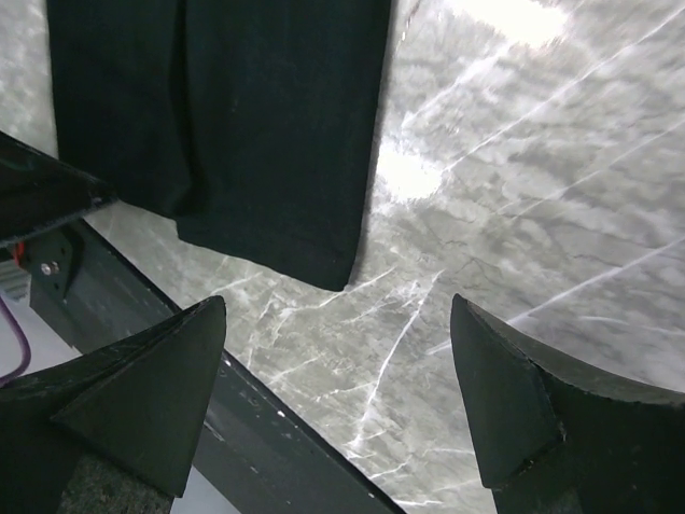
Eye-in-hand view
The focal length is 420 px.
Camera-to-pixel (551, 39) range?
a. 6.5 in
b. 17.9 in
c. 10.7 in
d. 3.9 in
a. 6.5 in

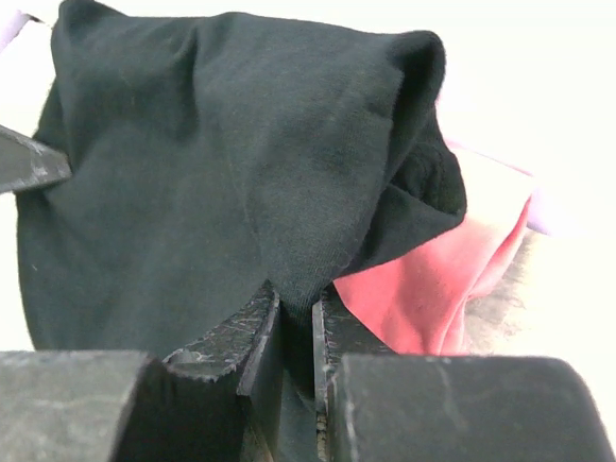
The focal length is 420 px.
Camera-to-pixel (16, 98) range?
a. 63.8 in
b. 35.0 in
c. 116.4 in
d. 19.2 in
d. 19.2 in

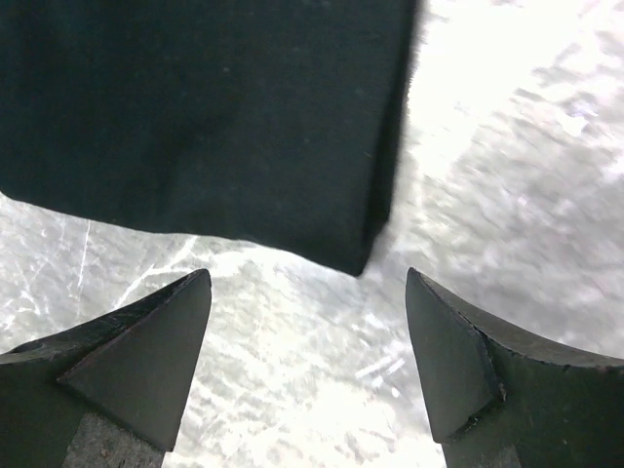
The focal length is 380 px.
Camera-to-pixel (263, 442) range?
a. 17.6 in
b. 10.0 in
b. 10.0 in

